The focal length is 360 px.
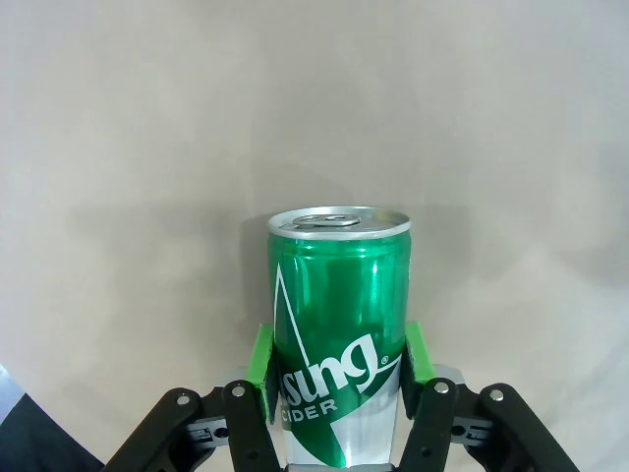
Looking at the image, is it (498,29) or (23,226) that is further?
(23,226)

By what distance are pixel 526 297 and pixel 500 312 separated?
0.02 metres

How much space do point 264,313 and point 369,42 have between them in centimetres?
12.9

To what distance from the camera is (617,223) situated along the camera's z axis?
14.8 centimetres

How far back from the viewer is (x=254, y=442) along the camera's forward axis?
0.08 meters

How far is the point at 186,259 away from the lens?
0.16 m

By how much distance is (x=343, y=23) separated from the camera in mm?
131

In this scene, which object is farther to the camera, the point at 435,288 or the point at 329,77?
the point at 435,288

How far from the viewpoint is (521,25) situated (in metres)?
0.13

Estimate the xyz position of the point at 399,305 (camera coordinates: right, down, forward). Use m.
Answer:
(0.029, 0.021, 0.117)

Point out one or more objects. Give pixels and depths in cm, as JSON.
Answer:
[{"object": "green can", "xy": [339, 294], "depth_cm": 10.8}]

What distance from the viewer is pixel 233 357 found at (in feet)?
0.56

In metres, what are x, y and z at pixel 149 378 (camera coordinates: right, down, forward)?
(-0.092, 0.076, 0.176)

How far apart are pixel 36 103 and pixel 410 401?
223 millimetres

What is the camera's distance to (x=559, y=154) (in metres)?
0.14

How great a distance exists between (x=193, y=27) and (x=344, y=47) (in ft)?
0.22

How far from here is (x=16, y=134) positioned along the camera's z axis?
0.468 ft
